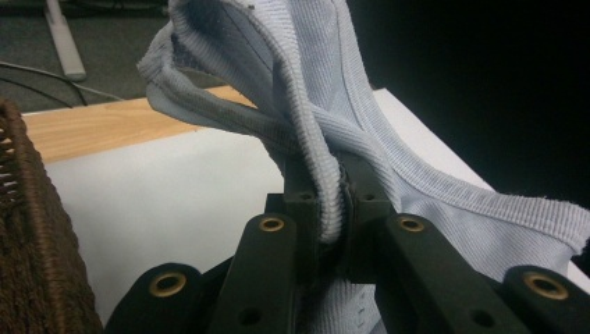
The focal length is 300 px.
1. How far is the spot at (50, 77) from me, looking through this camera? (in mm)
It's roughly 1176 millimetres from the lens.
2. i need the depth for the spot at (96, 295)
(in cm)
The spot at (96, 295) sits about 24.4 centimetres away.
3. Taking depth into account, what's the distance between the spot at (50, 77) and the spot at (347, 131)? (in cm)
Estimated: 149.0 centimetres.
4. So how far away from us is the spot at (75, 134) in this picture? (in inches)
Close to 13.9 inches.
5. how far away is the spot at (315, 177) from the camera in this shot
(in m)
The spot at (315, 177) sits about 0.088 metres away.
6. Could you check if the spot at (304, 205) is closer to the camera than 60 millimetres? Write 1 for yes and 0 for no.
0
